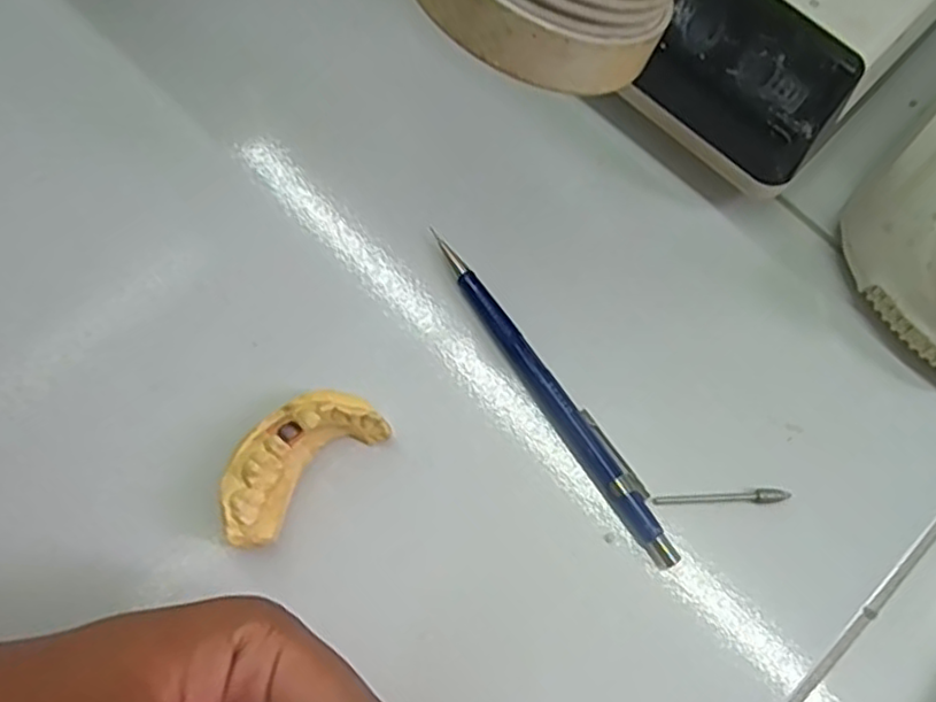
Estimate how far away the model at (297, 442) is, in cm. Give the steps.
Edge pixels: (224, 534), (371, 404)
True size across the view ≈ 6.3 cm
Apparent size = √((371 - 224)² + (534 - 404)²) = 196 px
Focal length ≈ 740 px
Depth = focal length × true size / apparent size = 740 × 6.3 / 196 = 23.8 cm
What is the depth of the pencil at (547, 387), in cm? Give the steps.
Edge pixels: (434, 232), (674, 564)
True size across the view ≈ 14.0 cm
Apparent size = √((674 - 434)² + (564 - 232)²) = 410 px
Depth = focal length × true size / apparent size = 740 × 14.0 / 410 = 25.3 cm
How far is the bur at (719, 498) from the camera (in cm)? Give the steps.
Edge pixels: (650, 497), (791, 495)
True size across the view ≈ 4.7 cm
Apparent size = √((791 - 650)² + (497 - 495)²) = 141 px
Depth = focal length × true size / apparent size = 740 × 4.7 / 141 = 24.7 cm
